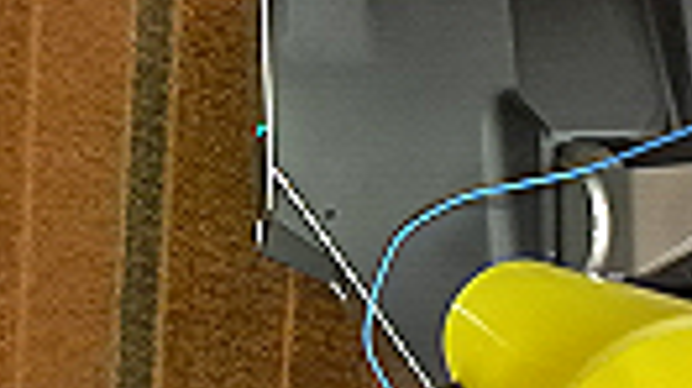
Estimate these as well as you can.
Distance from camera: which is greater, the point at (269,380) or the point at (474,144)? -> The point at (269,380).
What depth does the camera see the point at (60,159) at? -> 0.681 m.
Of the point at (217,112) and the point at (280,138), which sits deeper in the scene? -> The point at (217,112).
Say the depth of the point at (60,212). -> 0.682 m.
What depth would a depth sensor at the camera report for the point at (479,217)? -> 0.419 m.
